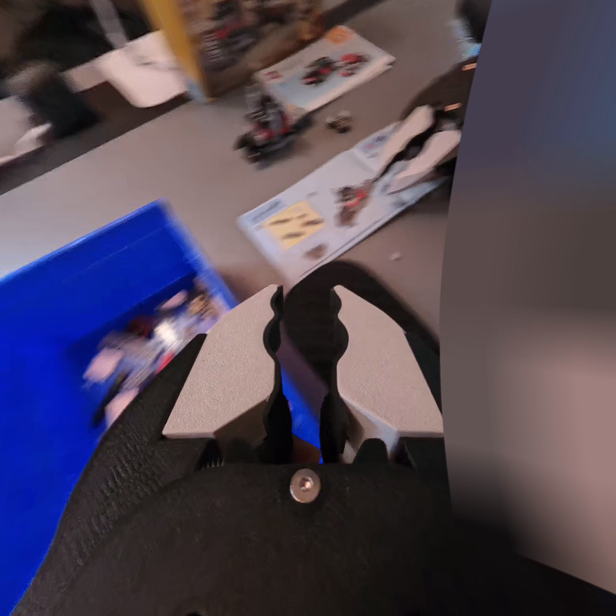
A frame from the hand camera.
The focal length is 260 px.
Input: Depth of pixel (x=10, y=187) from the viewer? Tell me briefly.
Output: Seen from the camera, pixel (x=10, y=187) lies at a depth of 37 cm.
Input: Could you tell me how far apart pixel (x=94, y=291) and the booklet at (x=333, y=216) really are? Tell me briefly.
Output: The estimated distance from the booklet at (x=333, y=216) to pixel (x=94, y=291) is 29 cm.
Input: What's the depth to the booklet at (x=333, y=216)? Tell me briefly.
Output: The booklet at (x=333, y=216) is at a depth of 35 cm.
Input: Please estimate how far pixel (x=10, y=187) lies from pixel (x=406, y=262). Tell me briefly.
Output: The segment joining pixel (x=10, y=187) and pixel (x=406, y=262) has a length of 56 cm.
